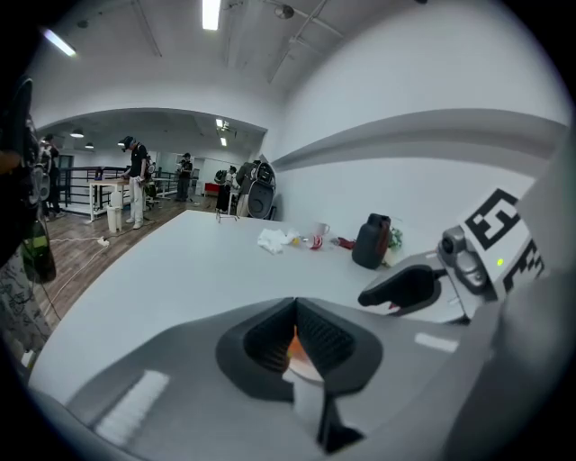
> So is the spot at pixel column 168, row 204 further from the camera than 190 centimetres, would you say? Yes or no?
Yes.
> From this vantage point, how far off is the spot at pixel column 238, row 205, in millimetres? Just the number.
1471
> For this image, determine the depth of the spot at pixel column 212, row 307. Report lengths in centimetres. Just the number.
18.8
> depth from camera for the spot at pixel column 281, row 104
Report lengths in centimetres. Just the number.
196.8
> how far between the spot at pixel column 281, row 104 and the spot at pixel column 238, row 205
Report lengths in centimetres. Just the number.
212.9
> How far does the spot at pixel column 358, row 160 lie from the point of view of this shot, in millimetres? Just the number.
826
